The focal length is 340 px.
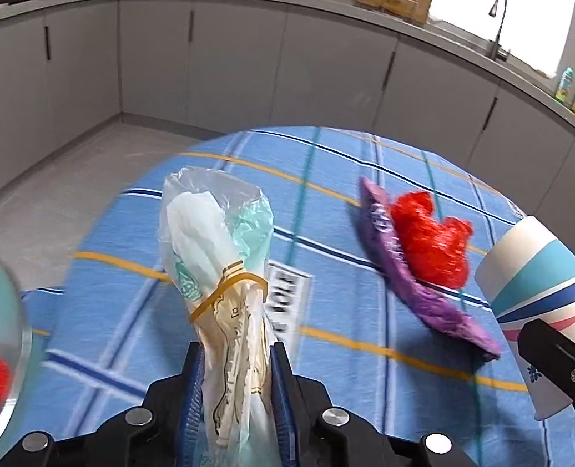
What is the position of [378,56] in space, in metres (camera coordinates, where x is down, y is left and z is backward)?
(-0.670, -0.365, -1.150)

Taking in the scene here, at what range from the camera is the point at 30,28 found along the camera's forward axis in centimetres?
82.8

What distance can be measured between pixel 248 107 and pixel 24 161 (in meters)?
0.987

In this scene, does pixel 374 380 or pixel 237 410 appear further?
pixel 374 380

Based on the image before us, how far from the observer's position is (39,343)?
0.170 metres

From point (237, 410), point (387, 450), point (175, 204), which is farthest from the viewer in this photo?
point (175, 204)

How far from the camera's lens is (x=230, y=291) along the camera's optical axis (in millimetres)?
104

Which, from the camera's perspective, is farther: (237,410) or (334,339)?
(334,339)

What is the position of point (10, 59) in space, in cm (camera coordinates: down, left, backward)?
(-67.4, 93.9, -80.7)

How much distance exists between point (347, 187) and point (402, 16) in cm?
155.8

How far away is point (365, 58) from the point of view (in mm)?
1167

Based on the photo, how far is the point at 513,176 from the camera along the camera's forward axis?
4.020 feet

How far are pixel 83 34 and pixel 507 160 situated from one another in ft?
6.064

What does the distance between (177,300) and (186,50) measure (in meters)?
1.461

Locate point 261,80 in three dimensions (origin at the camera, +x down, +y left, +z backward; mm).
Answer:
(-646, 91, -1339)

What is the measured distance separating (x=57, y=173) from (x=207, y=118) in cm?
73.4

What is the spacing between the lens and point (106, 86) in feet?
4.608

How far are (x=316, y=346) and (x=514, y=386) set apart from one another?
171 mm

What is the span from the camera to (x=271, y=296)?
0.738ft

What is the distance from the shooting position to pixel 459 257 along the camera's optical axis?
9.37 inches

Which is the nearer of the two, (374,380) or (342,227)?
(374,380)

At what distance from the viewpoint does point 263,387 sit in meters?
0.094

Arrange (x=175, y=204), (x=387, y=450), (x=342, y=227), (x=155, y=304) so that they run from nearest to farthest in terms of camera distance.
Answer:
(x=387, y=450)
(x=175, y=204)
(x=155, y=304)
(x=342, y=227)
